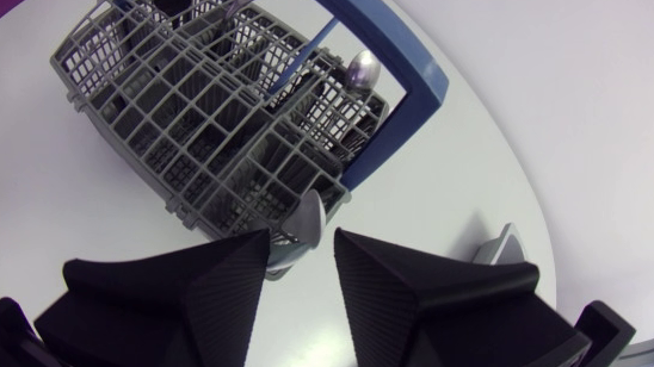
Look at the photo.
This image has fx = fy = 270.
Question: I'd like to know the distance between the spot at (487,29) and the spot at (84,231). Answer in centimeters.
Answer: ~69.3 cm.

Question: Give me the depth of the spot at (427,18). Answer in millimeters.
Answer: ~483 mm.

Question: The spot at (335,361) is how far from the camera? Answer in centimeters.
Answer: ~23.8 cm.

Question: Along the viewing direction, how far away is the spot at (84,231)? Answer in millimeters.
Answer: ~175 mm.

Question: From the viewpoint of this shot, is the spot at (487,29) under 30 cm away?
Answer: No.

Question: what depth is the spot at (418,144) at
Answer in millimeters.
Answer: ~367 mm.

